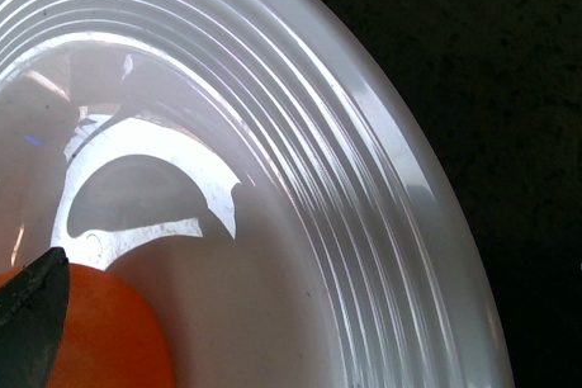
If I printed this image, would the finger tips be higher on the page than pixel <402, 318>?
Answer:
yes
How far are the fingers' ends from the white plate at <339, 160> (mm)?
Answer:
28mm
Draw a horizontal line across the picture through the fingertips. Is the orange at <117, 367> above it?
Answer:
no
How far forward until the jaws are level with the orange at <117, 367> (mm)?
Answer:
6mm
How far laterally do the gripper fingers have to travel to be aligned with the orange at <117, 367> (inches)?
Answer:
1.5in left
